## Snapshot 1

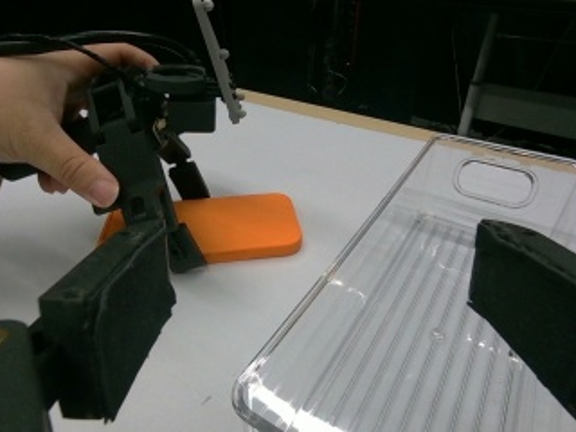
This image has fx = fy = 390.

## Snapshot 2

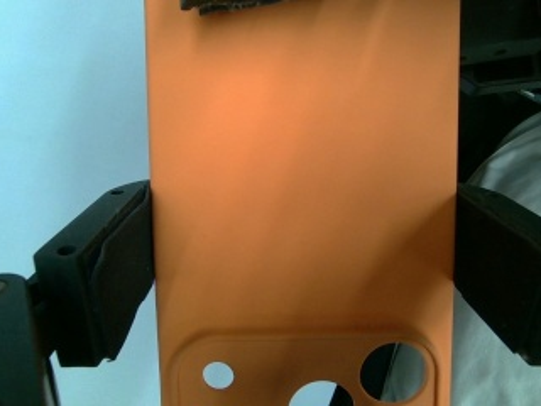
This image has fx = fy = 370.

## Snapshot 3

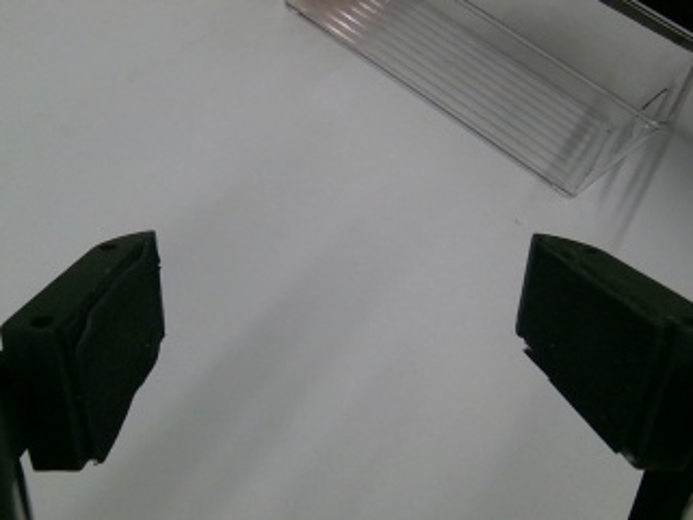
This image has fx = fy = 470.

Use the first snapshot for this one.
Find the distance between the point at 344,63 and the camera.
about 208 centimetres
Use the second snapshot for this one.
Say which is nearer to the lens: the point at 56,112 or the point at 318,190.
the point at 318,190
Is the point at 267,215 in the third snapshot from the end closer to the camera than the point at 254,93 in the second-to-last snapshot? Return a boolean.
false
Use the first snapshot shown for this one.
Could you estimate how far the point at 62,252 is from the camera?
about 29 centimetres
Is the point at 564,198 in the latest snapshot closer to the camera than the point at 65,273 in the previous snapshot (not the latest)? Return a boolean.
false
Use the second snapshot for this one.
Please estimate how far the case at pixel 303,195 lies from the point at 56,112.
about 17 centimetres
